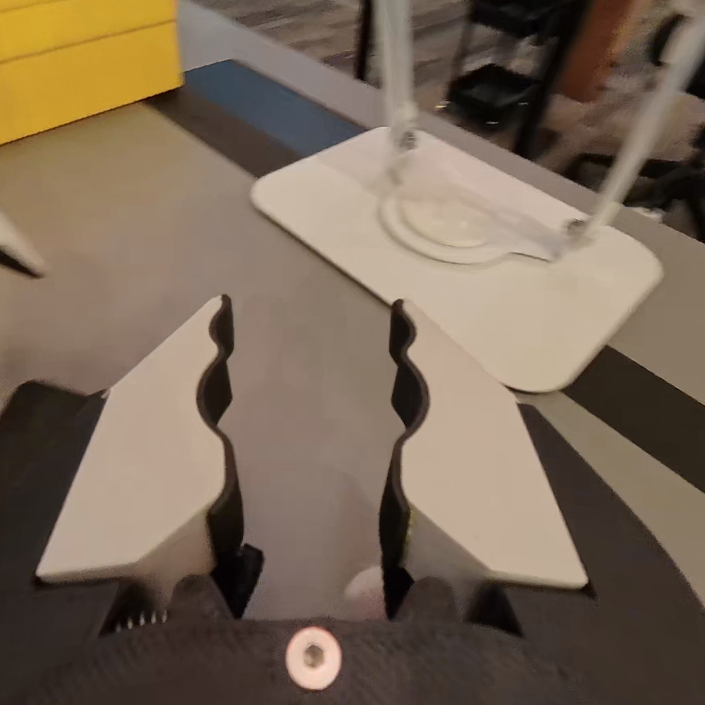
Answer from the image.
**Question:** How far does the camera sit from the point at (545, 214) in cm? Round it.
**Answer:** 32 cm

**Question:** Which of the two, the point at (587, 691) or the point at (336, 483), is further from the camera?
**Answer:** the point at (336, 483)

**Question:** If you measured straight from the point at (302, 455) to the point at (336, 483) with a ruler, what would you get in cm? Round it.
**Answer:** 2 cm

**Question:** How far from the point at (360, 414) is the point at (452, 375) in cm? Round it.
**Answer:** 11 cm

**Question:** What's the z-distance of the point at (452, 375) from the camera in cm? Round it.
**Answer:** 10 cm

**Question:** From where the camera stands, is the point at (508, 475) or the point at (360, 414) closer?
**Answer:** the point at (508, 475)

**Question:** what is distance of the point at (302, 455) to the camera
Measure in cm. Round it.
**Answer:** 19 cm

